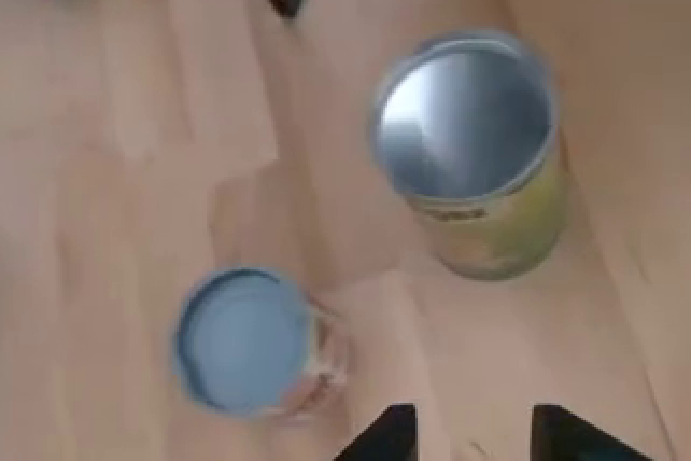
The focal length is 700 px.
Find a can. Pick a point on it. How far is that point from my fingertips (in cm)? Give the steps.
Where the fingertips would meet: pixel (484, 429), depth ≈ 10.9 cm
Can: pixel (461, 121), depth ≈ 23.9 cm
Forward = object depth - fingertip depth = 23.9 - 10.9 = 13.0 cm
Right of the fingertips ≈ 0.5 cm
Down from the fingertips ≈ -8.3 cm
Total distance = √(forward² + right² + down²) = √(13.0² + 0.5² + (-8.3)²) = 15.4 cm
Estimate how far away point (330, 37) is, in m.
0.379
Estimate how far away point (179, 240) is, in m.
0.371
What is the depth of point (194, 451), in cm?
34.0
